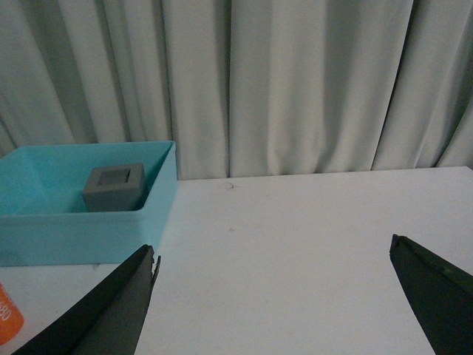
> In the picture, would the orange cylinder be moved right or left to get to the square-recess cube at (115, 188)?
right
> If the orange cylinder were slid to the square-recess cube at (115, 188), which way would it move in the image, down or up?
up
